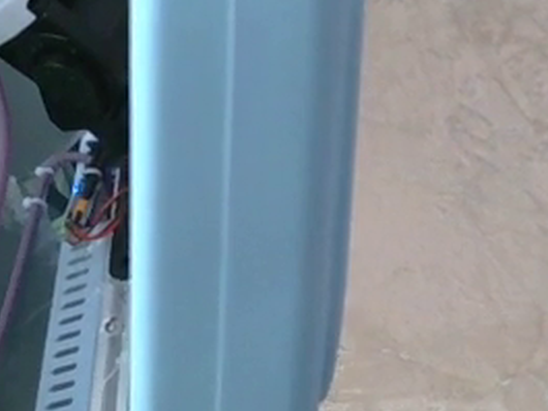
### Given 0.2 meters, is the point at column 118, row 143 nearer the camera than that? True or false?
False.

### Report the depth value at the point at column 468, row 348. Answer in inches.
Estimated at 14.4 inches.

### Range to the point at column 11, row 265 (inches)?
Approximately 21.7 inches.

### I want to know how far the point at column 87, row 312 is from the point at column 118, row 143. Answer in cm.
That's roughly 10.5 centimeters.

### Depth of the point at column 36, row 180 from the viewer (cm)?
Roughly 57.8 centimeters.

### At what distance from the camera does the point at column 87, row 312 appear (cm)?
Somewhere near 49.0 centimeters.

